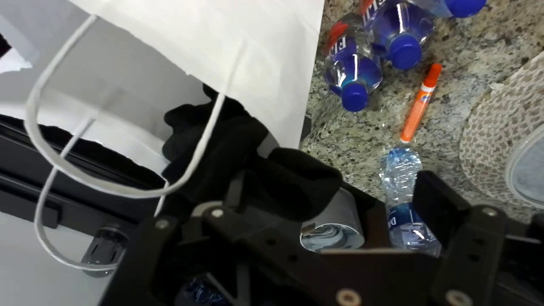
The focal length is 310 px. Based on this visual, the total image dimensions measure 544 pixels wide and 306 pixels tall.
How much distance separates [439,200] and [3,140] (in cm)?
130.1

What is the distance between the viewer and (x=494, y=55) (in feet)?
1.217

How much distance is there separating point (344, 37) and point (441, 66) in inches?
4.93

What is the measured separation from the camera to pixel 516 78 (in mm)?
385

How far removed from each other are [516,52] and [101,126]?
0.450m

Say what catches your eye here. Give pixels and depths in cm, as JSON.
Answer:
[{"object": "orange pen", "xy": [418, 106], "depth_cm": 42.3}, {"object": "Dasani bottle", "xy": [403, 204], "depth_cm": 42.7}]

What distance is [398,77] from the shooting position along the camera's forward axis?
0.410m

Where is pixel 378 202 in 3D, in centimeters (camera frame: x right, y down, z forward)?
(71.9, 33.9, 213.6)

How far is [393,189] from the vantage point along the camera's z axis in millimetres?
471

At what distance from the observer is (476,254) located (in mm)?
87

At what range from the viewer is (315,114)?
22.97 inches

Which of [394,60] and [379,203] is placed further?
[379,203]

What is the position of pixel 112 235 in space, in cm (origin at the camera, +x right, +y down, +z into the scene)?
(-66.9, 34.0, 129.0)

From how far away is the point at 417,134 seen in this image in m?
0.476

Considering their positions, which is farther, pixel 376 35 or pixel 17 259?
pixel 17 259

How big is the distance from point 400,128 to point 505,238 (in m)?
0.391

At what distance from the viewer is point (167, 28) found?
20.9 centimetres

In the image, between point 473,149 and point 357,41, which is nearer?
point 357,41
